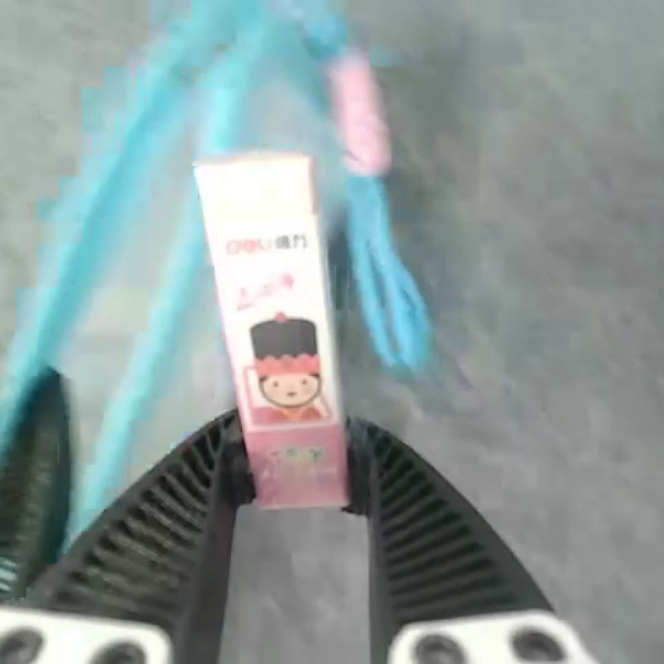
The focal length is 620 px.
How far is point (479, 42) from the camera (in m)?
0.262
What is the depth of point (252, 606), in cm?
26.5
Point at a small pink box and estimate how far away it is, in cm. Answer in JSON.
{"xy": [275, 278], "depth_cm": 11.1}
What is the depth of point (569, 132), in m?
0.256
